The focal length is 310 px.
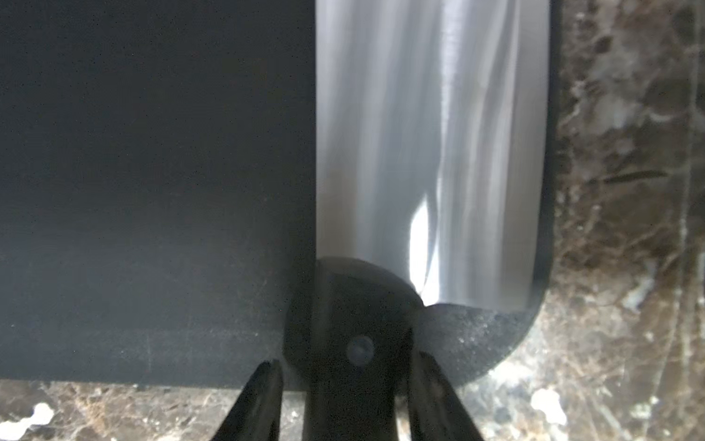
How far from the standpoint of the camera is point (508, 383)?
0.11 meters

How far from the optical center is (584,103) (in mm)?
99

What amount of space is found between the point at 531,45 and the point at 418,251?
0.225ft

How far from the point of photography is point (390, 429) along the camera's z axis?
0.10 meters

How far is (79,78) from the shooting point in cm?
10.0

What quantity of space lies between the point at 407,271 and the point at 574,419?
7.6cm

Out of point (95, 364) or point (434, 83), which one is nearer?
point (434, 83)

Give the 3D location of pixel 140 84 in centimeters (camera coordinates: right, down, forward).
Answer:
(-7.1, -4.3, 10.0)

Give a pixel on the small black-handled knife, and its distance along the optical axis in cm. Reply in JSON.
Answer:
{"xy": [427, 118], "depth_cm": 9.5}

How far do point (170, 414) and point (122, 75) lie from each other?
0.12 meters

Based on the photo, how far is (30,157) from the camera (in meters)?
0.10

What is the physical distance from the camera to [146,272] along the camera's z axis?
11.1 cm

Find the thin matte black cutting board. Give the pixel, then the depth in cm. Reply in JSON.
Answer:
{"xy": [87, 142], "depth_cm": 10.3}

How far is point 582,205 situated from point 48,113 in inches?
7.15

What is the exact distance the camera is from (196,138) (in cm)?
10.2

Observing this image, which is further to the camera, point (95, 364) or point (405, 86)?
point (95, 364)

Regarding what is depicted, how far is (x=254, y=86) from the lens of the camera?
0.10 m

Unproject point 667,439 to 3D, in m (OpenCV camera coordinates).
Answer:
(0.104, 0.067, 0.114)
